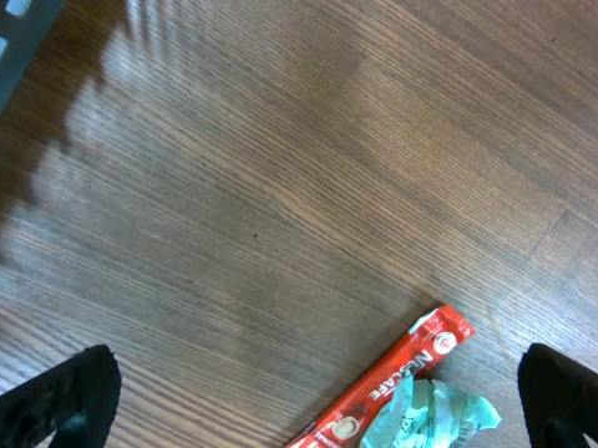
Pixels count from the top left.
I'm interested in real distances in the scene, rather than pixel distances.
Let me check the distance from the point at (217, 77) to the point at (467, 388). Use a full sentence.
A string stretched from the point at (217, 77) to the point at (467, 388) would measure 0.255 meters.
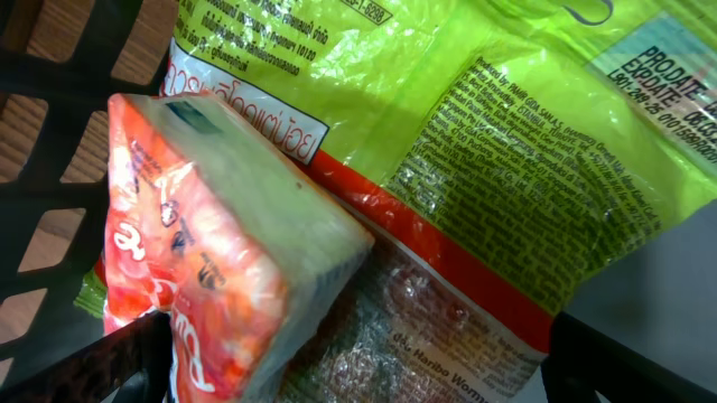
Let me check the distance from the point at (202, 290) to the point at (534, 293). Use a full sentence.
A string stretched from the point at (202, 290) to the point at (534, 293) would measure 0.067 meters.
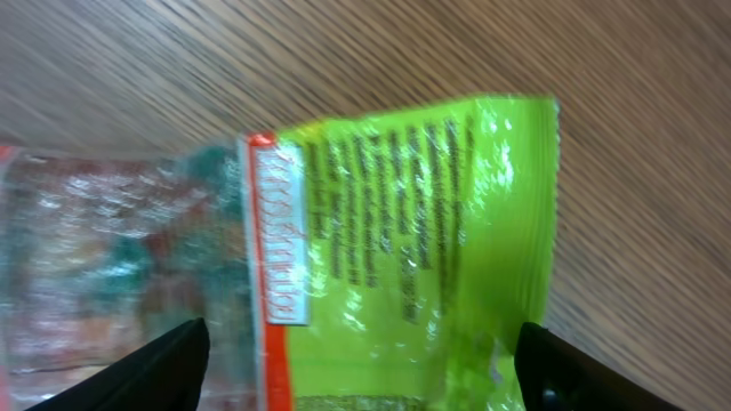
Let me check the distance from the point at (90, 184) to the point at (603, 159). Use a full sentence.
A string stretched from the point at (90, 184) to the point at (603, 159) would measure 0.175 meters.
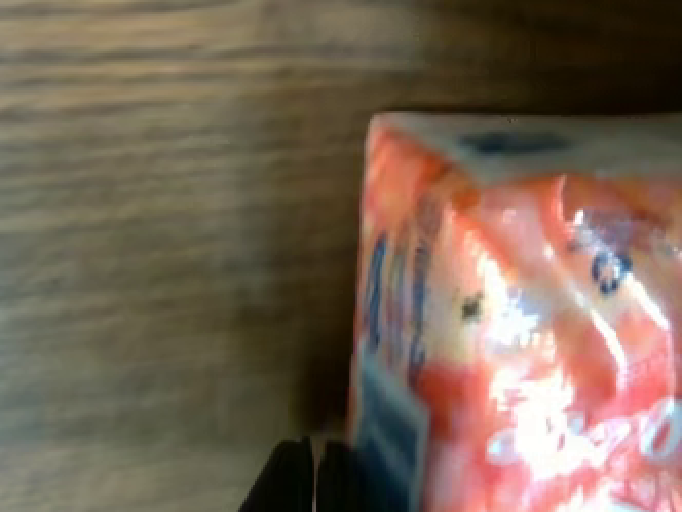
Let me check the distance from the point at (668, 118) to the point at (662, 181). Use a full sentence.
A string stretched from the point at (668, 118) to the point at (662, 181) would measure 0.027 meters.
